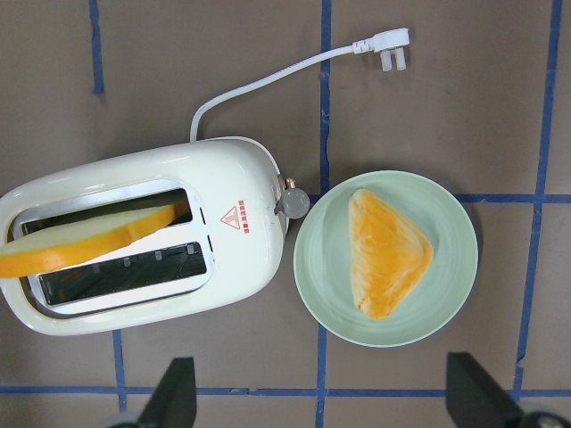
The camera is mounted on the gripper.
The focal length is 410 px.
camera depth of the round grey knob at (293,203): 31.8 centimetres
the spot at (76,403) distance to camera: 49.7 centimetres
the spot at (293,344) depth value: 48.0 centimetres
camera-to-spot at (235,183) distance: 29.5 centimetres
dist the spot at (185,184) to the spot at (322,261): 21.1 centimetres
